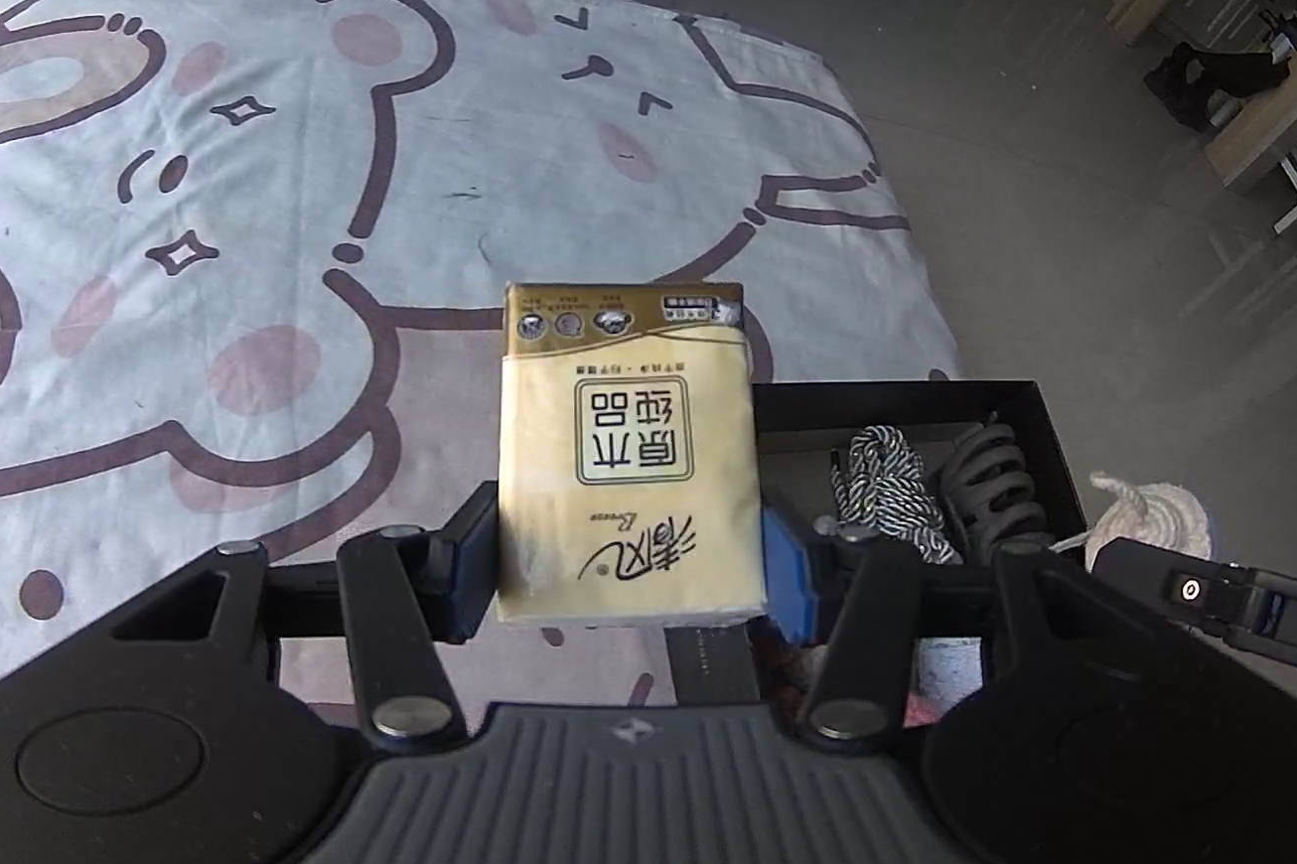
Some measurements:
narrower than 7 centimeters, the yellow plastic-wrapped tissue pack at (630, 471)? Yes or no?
Yes.
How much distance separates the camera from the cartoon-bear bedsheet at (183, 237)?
30.4 centimeters.
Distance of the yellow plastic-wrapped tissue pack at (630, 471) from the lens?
13.7 centimeters.
